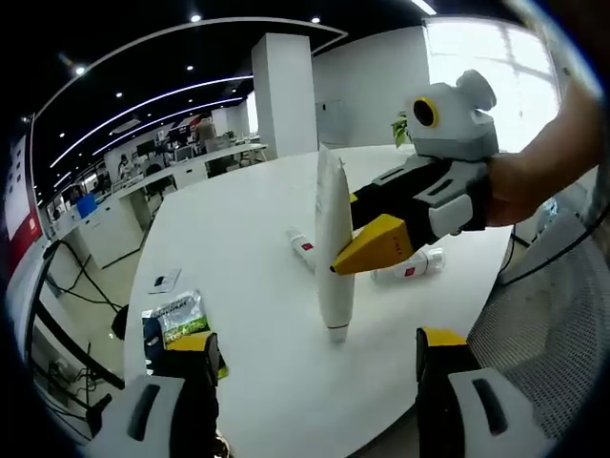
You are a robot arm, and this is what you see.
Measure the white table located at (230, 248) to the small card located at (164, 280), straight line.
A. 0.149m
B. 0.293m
A.
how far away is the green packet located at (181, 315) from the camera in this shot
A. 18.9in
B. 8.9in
B.
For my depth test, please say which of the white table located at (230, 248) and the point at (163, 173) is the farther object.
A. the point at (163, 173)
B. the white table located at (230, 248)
A.
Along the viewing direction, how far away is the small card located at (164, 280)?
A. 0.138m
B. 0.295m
B.
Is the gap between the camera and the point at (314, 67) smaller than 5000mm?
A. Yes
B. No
A.
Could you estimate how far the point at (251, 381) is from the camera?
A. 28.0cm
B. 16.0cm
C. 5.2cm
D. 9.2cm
B.
